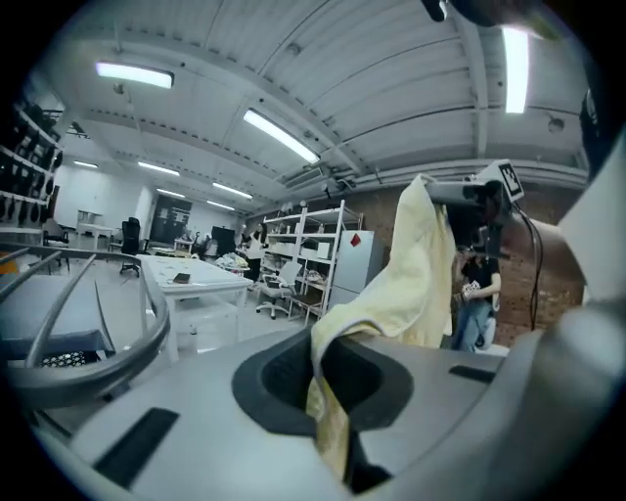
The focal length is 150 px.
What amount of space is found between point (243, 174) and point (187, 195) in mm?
2703

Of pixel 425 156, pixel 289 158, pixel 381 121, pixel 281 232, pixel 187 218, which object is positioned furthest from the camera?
pixel 187 218

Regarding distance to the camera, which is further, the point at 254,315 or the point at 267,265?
the point at 267,265

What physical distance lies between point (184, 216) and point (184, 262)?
513.7 centimetres

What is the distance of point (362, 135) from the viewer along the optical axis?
1.797m

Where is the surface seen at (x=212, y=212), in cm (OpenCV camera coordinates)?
(-395.1, -149.9, 491.9)

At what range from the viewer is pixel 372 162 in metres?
2.415

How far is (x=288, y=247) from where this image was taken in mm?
3224

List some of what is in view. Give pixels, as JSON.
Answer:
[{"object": "cloth", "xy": [412, 274]}]

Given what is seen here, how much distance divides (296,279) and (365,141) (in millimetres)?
2700

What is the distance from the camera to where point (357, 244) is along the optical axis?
6.689 ft

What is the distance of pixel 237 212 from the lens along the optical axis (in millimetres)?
5217

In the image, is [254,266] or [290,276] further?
[254,266]

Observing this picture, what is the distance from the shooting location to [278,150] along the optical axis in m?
2.508

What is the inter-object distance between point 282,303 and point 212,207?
478.4 centimetres

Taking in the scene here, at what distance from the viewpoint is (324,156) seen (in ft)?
8.187

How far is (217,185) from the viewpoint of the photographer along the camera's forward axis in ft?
11.587

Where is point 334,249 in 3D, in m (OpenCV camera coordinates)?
(0.295, -0.040, 2.288)
